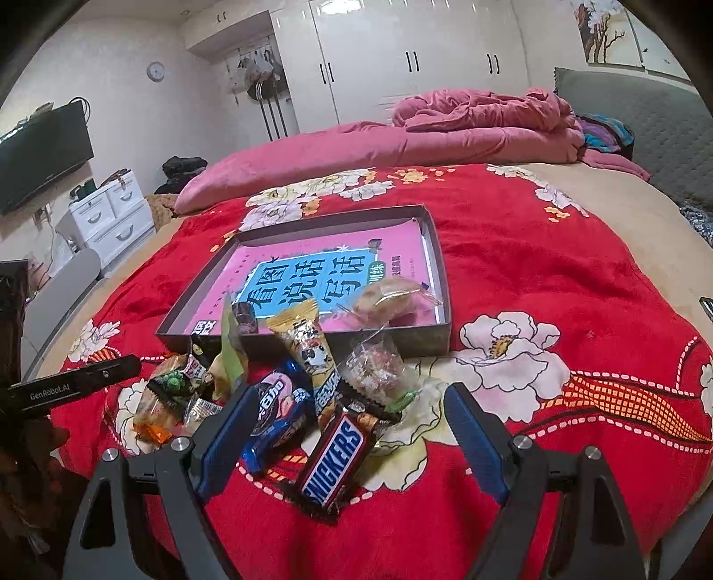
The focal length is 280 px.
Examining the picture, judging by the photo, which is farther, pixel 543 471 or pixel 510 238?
pixel 510 238

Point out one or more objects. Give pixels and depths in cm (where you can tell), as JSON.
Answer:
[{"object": "wall TV", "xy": [40, 152]}, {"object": "pink quilt", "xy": [486, 116], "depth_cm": 62.5}, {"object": "blue Oreo pack", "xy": [279, 415], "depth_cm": 17.0}, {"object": "small dark candy", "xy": [245, 317], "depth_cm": 25.2}, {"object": "shallow dark box", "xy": [439, 268]}, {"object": "clear-wrapped pastry", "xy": [392, 297]}]

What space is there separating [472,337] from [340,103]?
272.7cm

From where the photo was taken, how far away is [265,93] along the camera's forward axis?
7.781 feet

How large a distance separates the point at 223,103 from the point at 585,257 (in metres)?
3.730

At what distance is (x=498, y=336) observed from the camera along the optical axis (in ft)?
0.620

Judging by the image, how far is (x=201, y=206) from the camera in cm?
76.7

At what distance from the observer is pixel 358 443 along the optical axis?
0.137 meters

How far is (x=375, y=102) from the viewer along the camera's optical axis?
2014 millimetres

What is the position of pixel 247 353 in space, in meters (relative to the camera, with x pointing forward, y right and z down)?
(0.231, -0.094, 0.037)

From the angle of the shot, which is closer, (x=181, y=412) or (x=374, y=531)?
(x=374, y=531)

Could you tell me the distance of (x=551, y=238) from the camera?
0.269m

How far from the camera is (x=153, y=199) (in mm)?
1388

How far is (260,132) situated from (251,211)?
10.414 feet

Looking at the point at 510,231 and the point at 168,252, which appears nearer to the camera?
the point at 510,231

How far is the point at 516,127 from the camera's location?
613mm

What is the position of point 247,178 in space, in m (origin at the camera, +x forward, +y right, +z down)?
(0.678, -0.305, -0.386)

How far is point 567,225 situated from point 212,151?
3.184m
